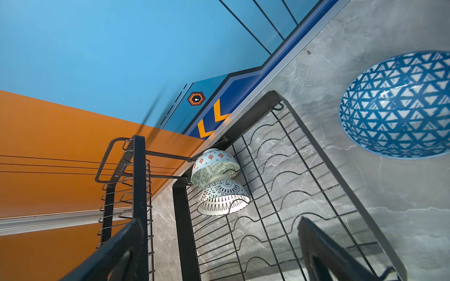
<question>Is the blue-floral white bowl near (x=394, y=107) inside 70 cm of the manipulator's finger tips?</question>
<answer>yes</answer>
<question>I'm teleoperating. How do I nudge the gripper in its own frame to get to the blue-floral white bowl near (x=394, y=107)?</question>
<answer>right 24.6 cm, up 2.2 cm, forward 14.8 cm</answer>
